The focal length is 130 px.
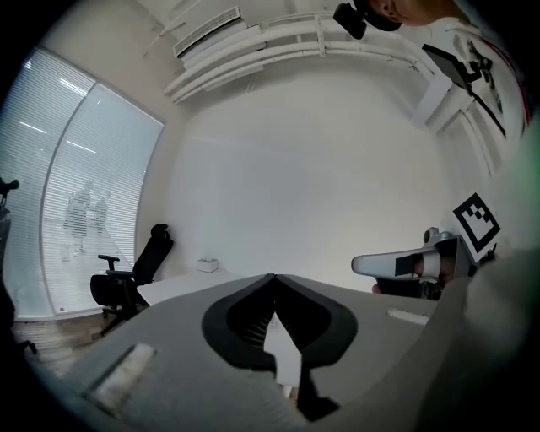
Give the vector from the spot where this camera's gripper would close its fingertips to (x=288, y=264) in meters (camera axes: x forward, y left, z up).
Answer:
(0.647, -0.103, -0.267)

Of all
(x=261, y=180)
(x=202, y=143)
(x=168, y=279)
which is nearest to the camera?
(x=168, y=279)

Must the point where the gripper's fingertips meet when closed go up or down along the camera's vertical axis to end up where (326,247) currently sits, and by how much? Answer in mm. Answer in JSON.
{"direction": "down", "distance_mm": 150}

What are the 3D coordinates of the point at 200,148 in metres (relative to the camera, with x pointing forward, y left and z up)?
(1.189, 0.766, 0.707)

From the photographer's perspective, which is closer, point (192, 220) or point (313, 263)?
point (313, 263)

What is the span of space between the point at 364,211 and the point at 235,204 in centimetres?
86.7

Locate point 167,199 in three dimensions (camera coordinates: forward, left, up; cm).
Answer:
(125.4, 122.0, 16.1)

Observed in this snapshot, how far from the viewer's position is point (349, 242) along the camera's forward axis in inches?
26.13

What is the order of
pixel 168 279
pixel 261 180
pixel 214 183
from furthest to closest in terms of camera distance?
pixel 214 183, pixel 261 180, pixel 168 279

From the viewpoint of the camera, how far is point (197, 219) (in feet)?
3.400

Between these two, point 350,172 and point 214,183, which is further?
point 214,183

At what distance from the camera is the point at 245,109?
1.081 metres

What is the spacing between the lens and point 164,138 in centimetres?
120.1

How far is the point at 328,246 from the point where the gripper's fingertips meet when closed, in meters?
0.691

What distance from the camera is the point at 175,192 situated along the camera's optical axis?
3.971 ft

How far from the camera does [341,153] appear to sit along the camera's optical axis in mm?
740

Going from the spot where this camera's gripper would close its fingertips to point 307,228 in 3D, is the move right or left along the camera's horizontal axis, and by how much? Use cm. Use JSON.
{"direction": "right", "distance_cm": 21.3}

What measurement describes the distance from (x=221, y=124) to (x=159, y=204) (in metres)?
1.187

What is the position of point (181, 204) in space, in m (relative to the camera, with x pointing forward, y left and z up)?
(1.145, 0.912, 0.088)

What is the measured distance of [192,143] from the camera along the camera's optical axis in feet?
4.136

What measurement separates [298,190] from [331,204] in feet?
0.734

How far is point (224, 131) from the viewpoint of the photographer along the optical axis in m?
1.113

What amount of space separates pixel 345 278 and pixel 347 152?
0.802 meters

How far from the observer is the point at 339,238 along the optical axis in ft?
2.248

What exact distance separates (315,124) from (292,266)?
3.368 ft

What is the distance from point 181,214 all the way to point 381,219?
1.628 m

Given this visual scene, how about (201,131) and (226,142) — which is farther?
(201,131)
